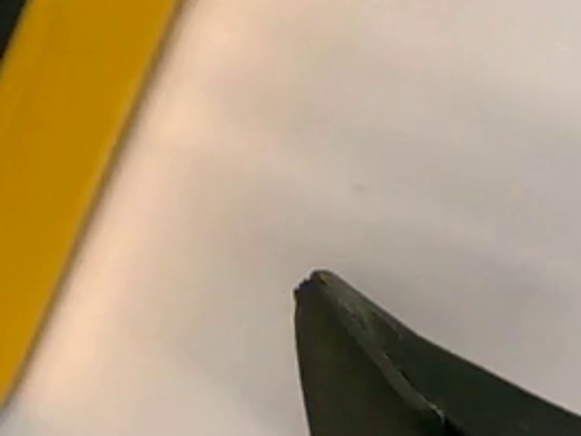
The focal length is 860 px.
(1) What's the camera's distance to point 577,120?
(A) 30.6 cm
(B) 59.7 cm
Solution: (A)
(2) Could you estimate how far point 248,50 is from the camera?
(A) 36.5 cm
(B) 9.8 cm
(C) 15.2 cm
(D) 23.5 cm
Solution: (A)
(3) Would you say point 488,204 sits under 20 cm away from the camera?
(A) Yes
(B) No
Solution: (B)
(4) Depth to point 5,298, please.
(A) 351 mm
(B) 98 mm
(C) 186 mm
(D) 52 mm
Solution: (A)
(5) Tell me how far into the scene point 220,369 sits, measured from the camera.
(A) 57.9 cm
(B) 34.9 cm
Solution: (B)
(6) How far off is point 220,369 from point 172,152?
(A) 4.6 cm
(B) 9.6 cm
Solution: (B)
